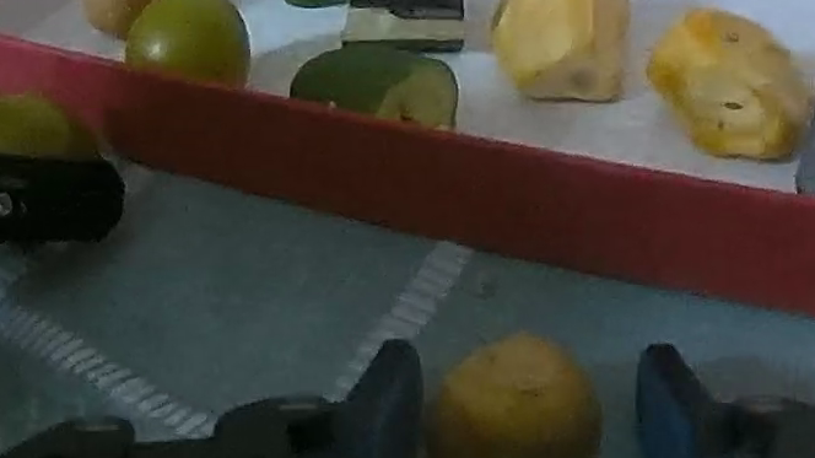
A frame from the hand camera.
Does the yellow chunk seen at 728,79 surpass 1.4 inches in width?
Yes.
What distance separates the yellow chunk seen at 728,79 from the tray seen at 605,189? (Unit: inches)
Around 2.4 inches.
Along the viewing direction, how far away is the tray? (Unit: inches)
Around 7.2 inches.
